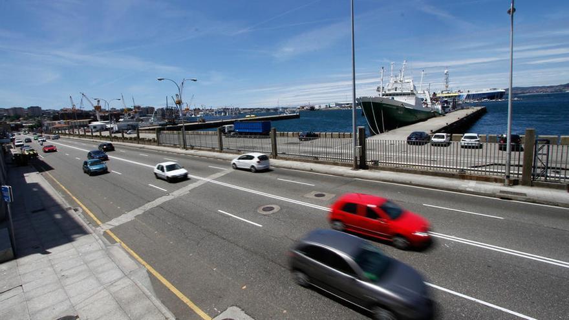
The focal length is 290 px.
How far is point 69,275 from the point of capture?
8.93 m

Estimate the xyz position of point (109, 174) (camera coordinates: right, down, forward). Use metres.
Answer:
(-15.66, 1.27, 25.94)

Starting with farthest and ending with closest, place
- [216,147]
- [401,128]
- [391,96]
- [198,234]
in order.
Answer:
[391,96] → [401,128] → [216,147] → [198,234]

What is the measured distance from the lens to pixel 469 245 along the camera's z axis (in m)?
9.35

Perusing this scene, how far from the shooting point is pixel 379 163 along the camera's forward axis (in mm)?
22016

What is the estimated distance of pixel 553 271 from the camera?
307 inches

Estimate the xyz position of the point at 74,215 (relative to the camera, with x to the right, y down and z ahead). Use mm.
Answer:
(-10823, 2860, 14898)

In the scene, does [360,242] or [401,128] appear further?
[401,128]

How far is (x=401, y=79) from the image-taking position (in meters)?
72.6

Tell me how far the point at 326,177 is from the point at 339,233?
12842 millimetres

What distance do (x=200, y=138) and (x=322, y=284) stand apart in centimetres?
3613

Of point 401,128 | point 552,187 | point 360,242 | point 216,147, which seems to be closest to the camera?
point 360,242

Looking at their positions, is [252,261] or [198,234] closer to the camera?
[252,261]

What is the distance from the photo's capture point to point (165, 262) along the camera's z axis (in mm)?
9430

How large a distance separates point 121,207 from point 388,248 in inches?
545

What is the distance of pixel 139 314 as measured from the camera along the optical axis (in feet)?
22.3

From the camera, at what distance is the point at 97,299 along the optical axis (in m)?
7.55

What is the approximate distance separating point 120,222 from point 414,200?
14.2m

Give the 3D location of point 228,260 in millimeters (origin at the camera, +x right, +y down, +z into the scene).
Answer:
(-1772, 3196, 9180)

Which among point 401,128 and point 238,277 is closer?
point 238,277

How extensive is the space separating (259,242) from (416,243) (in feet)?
17.0

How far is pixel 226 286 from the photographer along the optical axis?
787cm

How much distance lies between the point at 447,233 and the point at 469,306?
13.6ft
